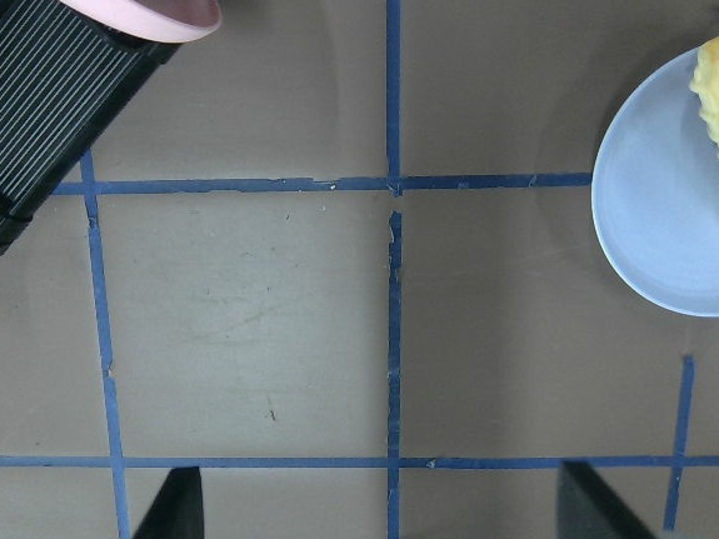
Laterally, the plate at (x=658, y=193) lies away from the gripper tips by 23 cm right.
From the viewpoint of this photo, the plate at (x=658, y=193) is 44 cm away.
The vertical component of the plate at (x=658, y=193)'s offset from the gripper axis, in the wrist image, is 8 cm up.
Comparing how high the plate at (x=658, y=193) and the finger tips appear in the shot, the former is higher.
